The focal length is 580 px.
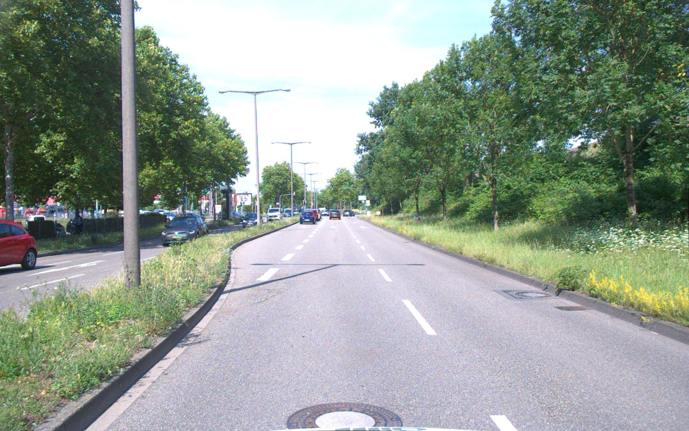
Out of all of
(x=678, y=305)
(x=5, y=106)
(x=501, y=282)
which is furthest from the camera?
(x=5, y=106)

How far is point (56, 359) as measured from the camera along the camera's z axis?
4704 mm

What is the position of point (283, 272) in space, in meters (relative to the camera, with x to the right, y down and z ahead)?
(-1.72, 1.49, 14.87)

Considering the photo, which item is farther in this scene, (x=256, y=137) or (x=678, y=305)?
(x=256, y=137)

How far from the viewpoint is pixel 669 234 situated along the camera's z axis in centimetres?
1578

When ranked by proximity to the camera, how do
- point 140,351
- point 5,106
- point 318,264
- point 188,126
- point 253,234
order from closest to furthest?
1. point 140,351
2. point 318,264
3. point 5,106
4. point 253,234
5. point 188,126

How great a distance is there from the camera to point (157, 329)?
6.38 meters

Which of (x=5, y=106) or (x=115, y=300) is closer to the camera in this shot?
(x=115, y=300)

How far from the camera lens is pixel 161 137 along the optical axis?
40056 mm

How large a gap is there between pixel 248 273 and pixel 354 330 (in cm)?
765

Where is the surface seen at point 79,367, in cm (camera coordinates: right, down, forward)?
(-207, 113, 443)

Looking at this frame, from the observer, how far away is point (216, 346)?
667 cm

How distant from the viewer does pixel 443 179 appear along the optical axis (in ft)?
153

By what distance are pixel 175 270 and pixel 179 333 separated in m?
4.27

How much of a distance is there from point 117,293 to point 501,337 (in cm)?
533

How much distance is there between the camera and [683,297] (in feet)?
25.0

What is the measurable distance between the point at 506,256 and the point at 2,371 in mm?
13592

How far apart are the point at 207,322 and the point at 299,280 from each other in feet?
17.0

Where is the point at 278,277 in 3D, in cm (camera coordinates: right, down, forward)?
(-173, 149, 1397)

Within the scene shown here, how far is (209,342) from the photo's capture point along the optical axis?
6.78 metres

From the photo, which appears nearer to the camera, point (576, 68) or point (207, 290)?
point (207, 290)

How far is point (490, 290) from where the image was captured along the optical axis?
11.7m

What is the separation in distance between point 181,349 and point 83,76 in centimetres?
2268
